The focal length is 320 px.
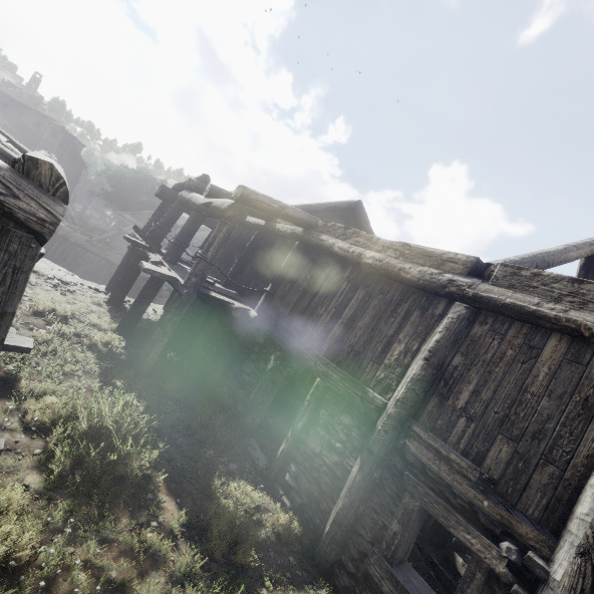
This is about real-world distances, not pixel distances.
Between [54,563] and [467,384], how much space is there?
5.26 m

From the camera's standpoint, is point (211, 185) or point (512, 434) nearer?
point (512, 434)

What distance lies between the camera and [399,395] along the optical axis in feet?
17.1

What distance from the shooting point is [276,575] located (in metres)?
4.37

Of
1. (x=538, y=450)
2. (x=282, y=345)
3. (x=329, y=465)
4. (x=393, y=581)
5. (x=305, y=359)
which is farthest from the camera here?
(x=282, y=345)

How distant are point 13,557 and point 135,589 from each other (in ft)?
3.90

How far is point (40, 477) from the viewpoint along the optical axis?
3899 millimetres

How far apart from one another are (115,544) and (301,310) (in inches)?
209

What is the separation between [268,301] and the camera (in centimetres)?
879

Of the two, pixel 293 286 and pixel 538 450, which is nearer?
pixel 538 450

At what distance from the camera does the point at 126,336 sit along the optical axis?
902 centimetres

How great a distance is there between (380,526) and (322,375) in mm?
2604

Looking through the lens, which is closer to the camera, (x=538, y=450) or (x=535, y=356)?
(x=538, y=450)

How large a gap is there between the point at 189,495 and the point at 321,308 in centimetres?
433

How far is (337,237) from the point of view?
8036 mm

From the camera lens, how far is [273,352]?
25.7 ft

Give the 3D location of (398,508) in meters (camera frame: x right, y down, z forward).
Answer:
(1.46, 3.02, 4.63)

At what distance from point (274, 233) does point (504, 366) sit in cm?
712

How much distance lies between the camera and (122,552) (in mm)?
3700

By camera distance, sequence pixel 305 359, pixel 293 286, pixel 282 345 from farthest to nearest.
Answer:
pixel 293 286 → pixel 282 345 → pixel 305 359

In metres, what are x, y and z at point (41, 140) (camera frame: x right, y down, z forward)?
(-32.27, -19.73, 40.23)

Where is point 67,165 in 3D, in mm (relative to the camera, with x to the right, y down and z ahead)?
(-35175, -20258, 48891)

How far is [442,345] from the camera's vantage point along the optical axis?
5.10 meters
